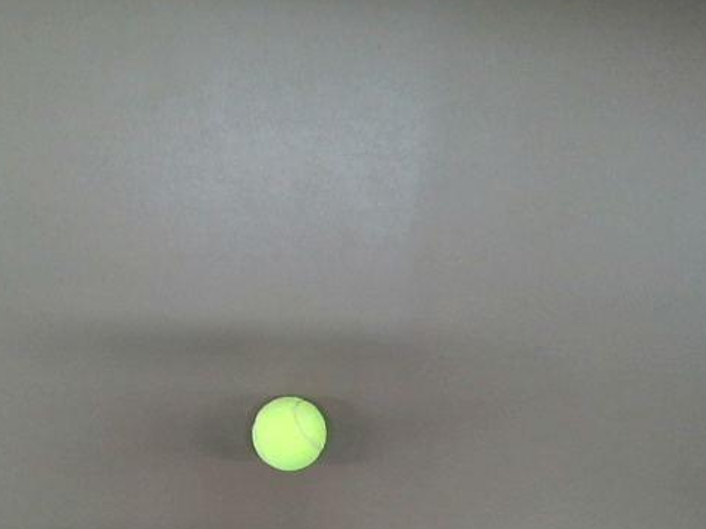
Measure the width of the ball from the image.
61mm
